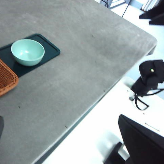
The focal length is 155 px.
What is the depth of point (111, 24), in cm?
94.9
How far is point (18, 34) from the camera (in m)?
0.708
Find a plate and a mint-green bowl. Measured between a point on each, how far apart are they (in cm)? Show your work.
Plate: at (48, 47), depth ≈ 68.9 cm
Mint-green bowl: at (27, 52), depth ≈ 62.6 cm
Gap across the image ≈ 8.6 cm
Depth gap = 68.9 − 62.6 = 6.3 cm
Distance = √(gap across the image² + depth gap²) = √(8.6² + 6.3²) = 10.7 cm
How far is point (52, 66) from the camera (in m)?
0.629
